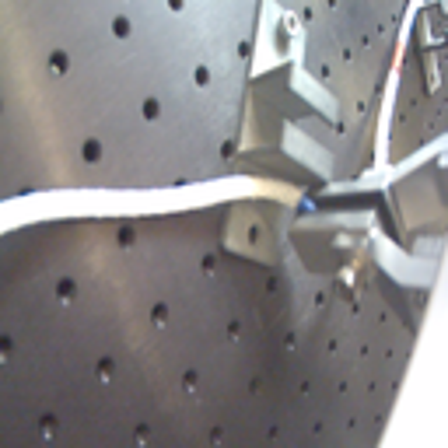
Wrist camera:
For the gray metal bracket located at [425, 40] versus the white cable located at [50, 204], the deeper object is the gray metal bracket.
